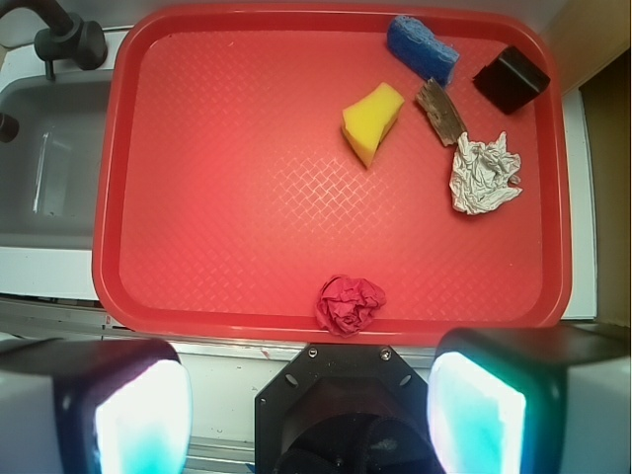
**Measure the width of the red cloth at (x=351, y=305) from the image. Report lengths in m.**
Approximately 0.048 m.

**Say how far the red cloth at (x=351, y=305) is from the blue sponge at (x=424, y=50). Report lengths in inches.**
Approximately 9.3 in.

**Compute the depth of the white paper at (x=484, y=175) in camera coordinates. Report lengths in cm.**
Approximately 27.6 cm.

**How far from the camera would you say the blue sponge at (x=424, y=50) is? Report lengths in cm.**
Approximately 28.4 cm.

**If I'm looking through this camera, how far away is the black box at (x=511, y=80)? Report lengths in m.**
Approximately 0.267 m.

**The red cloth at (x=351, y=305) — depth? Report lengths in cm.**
Approximately 26.3 cm.

